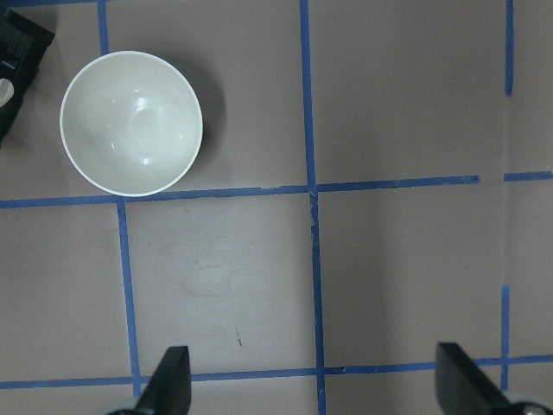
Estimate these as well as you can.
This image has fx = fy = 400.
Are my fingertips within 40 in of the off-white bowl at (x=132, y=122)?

yep

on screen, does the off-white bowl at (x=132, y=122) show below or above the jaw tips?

above

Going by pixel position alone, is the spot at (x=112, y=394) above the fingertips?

nope

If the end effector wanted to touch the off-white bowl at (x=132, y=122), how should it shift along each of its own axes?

left: 7.6 in / up: 4.9 in / forward: 13.4 in

